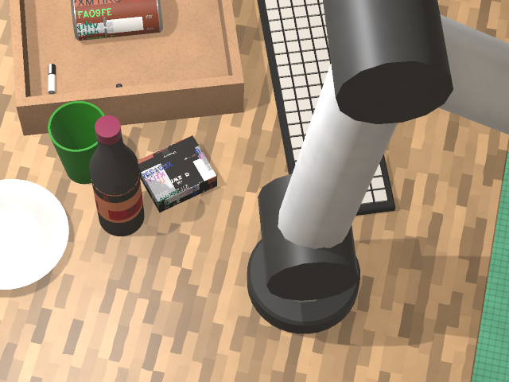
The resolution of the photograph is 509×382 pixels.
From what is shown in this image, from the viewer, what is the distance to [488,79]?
1327 millimetres

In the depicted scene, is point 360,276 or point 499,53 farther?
point 360,276

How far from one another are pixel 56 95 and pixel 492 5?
25.14 inches

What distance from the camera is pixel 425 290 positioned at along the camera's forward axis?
5.911 feet

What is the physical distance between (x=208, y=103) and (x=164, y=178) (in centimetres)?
12.7

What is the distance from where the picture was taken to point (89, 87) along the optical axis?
6.350ft

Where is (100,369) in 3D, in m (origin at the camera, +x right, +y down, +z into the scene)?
(-0.191, 0.222, 1.746)

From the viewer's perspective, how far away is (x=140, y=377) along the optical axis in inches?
68.57

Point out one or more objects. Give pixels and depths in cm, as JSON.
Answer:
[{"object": "box", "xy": [176, 173], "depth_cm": 184.4}, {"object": "cup", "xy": [75, 135], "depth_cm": 185.6}]

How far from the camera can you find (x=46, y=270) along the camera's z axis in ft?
5.860

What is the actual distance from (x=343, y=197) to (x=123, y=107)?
46.4 cm

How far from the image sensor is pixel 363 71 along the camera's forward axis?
1.259 meters

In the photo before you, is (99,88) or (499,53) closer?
(499,53)

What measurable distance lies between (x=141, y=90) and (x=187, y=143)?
93 millimetres

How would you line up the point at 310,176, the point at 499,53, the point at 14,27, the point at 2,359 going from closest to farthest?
the point at 499,53
the point at 310,176
the point at 2,359
the point at 14,27

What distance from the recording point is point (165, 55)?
1962 mm

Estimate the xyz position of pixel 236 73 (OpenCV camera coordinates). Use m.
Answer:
(-0.024, -0.155, 1.864)

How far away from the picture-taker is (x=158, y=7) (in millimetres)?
1926
